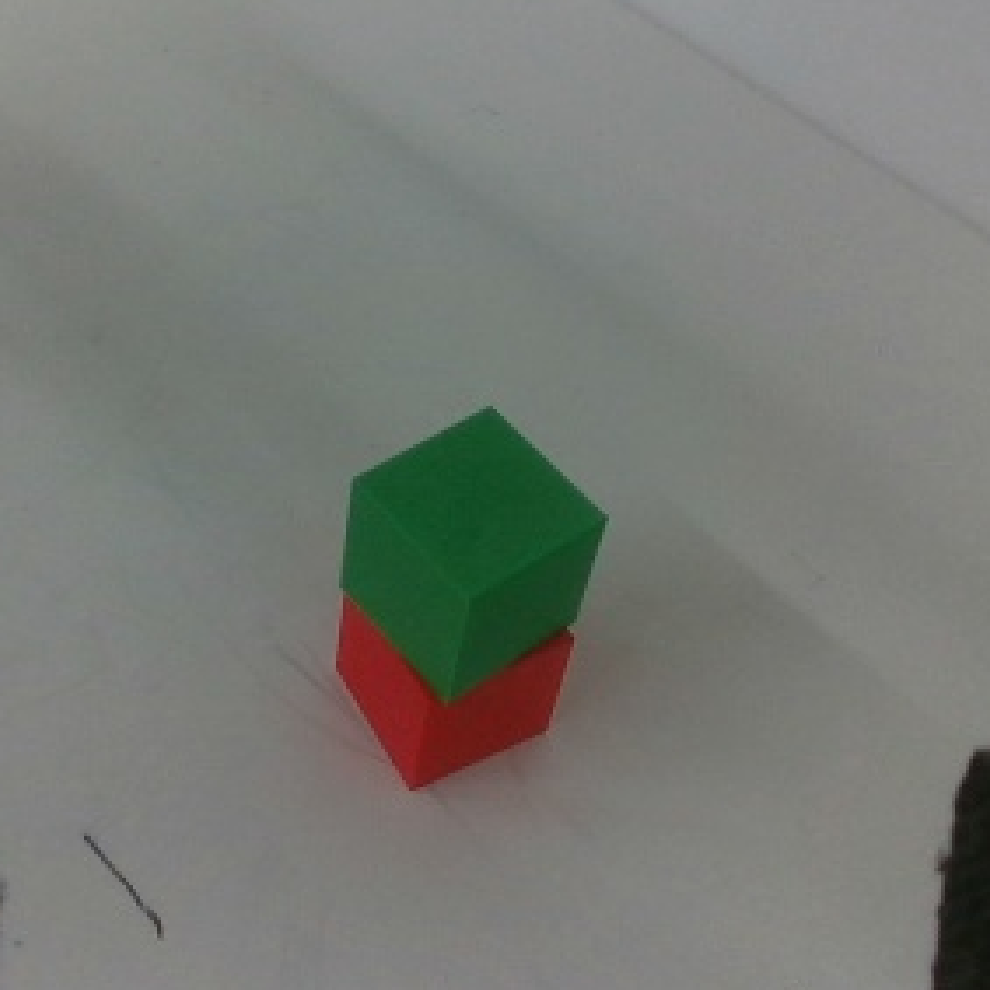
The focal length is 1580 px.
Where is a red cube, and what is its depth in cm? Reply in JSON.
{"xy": [442, 732], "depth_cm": 46.0}
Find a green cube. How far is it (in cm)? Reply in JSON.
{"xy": [474, 529], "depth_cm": 41.8}
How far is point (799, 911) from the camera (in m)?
0.461
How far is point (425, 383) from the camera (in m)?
0.592
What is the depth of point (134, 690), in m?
0.487
